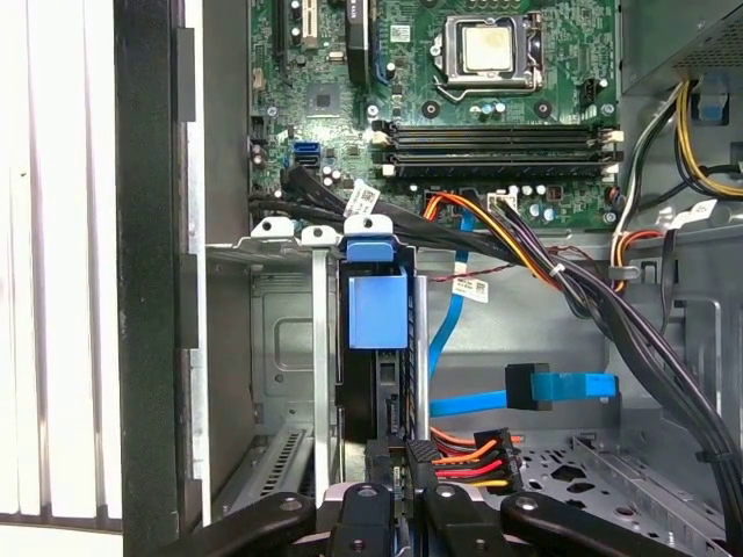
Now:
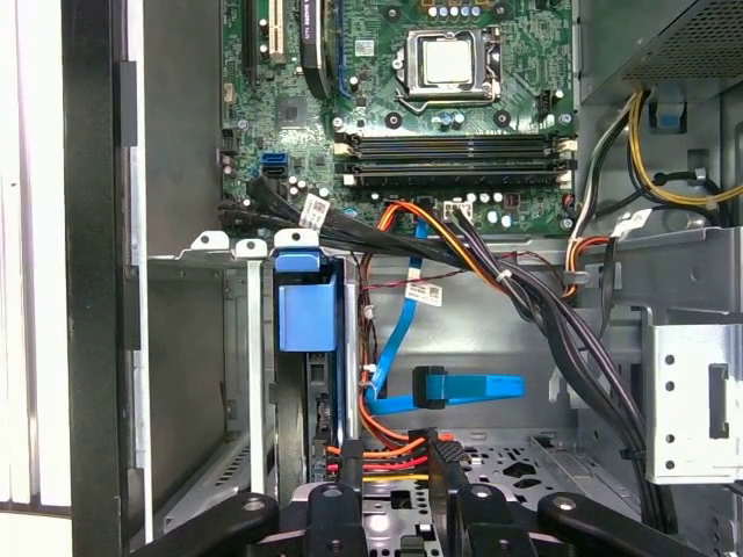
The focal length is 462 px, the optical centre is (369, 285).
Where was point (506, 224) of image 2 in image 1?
[549, 218]
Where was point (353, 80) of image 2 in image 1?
[390, 66]
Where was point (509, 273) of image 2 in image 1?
[562, 267]
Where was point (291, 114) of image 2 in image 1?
[324, 101]
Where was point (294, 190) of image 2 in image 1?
[328, 181]
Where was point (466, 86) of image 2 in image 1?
[506, 74]
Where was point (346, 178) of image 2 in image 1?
[385, 168]
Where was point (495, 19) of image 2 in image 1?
[535, 5]
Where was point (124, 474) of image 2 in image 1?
[181, 486]
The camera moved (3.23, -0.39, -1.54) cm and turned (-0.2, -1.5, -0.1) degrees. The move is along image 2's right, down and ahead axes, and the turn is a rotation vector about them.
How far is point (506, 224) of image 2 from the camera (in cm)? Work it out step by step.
In image 1: (549, 218)
Lens distortion: small
Corrected for the turn = (549, 218) rotated by (0.2, 1.5, 0.1) degrees = (563, 216)
Shift in x = 563 - 506 = 57 px
Pixels from centre = 563 - 369 = 194 px
Depth = (focal length * move right - pixels from centre * move ahead) / shift = (462 * 3.23 - 194 * (-1.54)) / 57 = (1492.26 - (-298.76)) / 57 = 1791.02 / 57 = 31.4 cm
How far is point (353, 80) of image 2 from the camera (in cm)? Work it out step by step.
In image 1: (390, 66)
Lens distortion: small
Corrected for the turn = (390, 66) rotated by (0.2, 1.5, 0.1) degrees = (403, 64)
Shift in x = 403 - 353 = 50 px
Pixels from centre = 403 - 369 = 34 px
Depth = (focal length * move right - pixels from centre * move ahead) / shift = (462 * 3.23 - 34 * (-1.54)) / 50 = (1492.26 - (-52.36)) / 50 = 1544.62 / 50 = 30.9 cm
